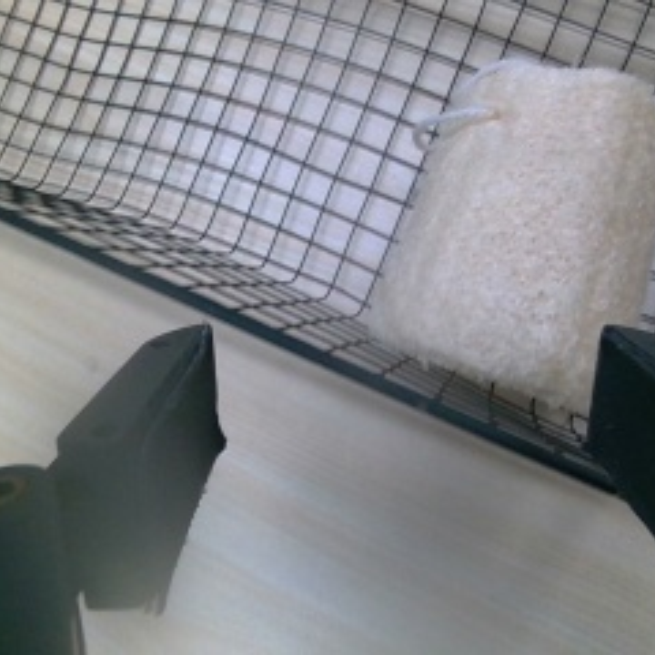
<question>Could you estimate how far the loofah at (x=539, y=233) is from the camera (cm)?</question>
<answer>13.3</answer>
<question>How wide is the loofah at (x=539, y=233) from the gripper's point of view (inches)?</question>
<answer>2.4</answer>
